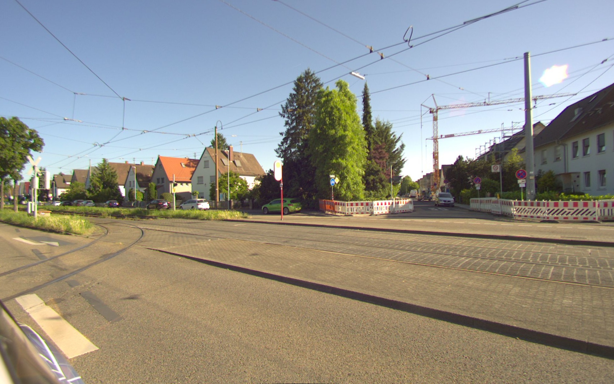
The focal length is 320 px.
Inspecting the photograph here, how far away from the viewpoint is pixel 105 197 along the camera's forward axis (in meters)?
72.4

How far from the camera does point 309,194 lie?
34.9 metres

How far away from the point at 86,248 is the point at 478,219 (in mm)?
18166

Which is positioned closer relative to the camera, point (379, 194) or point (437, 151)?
point (379, 194)

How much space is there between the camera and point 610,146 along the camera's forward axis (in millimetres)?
23728

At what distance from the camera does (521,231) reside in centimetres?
1118

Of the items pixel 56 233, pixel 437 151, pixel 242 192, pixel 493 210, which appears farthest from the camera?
pixel 437 151

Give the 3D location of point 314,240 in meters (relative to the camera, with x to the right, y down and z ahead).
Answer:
(0.41, 1.62, 10.78)

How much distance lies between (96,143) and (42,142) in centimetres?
1230

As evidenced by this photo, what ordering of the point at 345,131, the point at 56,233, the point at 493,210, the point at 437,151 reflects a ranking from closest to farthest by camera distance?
the point at 56,233, the point at 493,210, the point at 345,131, the point at 437,151

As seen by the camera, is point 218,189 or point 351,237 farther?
point 218,189

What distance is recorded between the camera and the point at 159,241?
1103 cm

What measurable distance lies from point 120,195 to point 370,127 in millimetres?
59064

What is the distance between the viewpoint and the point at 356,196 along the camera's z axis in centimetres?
2993

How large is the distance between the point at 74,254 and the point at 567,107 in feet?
156

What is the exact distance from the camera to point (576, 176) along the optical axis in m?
27.6

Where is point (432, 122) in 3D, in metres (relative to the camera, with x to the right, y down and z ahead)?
(32.06, -16.42, 78.76)

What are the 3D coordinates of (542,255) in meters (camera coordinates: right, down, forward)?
(5.46, 1.42, 7.26)

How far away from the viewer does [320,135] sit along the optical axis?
93.0 ft

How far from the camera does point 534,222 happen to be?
15.0m

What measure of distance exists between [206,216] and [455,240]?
53.5 ft

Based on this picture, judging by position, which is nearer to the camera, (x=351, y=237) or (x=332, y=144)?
(x=351, y=237)

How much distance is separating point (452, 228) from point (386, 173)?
68.4ft
